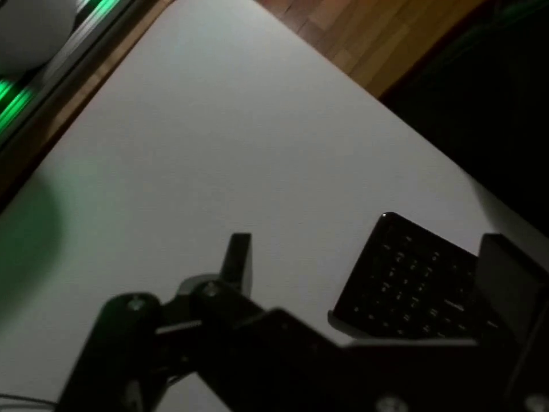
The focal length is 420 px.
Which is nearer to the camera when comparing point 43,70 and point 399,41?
point 43,70

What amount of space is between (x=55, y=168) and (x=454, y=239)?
47.2 centimetres

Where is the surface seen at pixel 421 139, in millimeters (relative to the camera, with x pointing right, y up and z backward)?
(176, 79, -499)

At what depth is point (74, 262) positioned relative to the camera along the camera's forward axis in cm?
47.9

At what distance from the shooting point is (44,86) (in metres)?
0.447

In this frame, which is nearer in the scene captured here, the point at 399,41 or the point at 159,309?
the point at 159,309

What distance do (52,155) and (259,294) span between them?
0.283 meters

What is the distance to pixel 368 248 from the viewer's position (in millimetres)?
478

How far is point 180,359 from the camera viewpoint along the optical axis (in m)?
0.116

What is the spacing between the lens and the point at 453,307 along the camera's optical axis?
48.1 cm

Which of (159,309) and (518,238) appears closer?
(159,309)

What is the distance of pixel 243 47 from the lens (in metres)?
0.486

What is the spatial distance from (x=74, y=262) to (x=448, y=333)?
434 mm

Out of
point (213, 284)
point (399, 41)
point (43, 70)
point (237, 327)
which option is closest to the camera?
point (237, 327)

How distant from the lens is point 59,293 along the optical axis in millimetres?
478

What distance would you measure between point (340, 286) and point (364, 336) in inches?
2.48

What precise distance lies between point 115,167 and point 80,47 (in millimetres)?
131

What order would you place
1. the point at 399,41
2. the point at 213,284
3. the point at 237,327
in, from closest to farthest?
the point at 237,327
the point at 213,284
the point at 399,41

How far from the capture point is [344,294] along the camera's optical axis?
0.475 meters

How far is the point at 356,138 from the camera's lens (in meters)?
0.494

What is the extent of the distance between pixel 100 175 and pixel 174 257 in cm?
12.4

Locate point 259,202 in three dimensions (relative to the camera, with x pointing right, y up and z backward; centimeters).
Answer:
(-1.7, 0.4, -49.0)

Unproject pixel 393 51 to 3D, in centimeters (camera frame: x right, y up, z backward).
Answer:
(35.3, 45.7, -123.7)
